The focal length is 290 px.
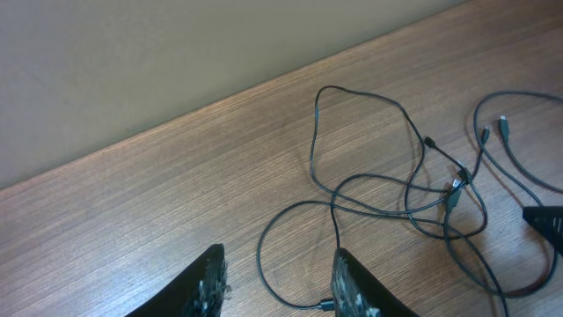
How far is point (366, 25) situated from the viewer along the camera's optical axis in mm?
493

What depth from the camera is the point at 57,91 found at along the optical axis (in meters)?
0.355

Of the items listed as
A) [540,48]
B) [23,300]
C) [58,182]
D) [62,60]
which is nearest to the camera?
[62,60]

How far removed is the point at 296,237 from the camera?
0.372m

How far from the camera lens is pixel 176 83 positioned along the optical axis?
1.398 ft

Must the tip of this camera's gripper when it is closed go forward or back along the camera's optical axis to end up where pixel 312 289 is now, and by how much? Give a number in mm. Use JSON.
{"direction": "forward", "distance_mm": 248}

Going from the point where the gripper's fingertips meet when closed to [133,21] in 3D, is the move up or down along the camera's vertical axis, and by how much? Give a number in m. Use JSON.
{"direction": "up", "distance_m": 0.193}

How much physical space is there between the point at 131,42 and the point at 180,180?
0.631 ft

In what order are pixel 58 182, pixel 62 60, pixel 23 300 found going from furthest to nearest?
pixel 58 182, pixel 23 300, pixel 62 60

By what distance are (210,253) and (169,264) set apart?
327 mm

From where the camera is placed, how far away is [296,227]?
37.8cm

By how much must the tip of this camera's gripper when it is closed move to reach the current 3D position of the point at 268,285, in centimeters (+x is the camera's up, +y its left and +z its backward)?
(-12.2, 1.5, -25.4)

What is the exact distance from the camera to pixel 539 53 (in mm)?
479

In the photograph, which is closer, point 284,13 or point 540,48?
point 284,13

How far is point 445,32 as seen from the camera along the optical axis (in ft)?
1.687

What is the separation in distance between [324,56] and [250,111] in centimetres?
17.4

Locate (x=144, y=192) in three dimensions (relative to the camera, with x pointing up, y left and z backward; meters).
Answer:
(-0.049, 0.200, -0.415)

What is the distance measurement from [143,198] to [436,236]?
40.2 cm

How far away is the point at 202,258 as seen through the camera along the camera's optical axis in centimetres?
8.2

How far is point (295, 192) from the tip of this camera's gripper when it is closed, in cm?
30.5

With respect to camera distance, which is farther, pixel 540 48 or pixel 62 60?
pixel 540 48

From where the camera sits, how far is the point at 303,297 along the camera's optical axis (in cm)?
34.1

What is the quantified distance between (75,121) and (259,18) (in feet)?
0.976

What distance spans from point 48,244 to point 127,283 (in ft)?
0.440

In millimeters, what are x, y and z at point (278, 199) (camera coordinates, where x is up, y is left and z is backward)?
(-56, 5, -397)

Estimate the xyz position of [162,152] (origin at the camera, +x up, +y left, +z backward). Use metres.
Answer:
(0.010, 0.186, -0.442)

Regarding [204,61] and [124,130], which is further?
[124,130]
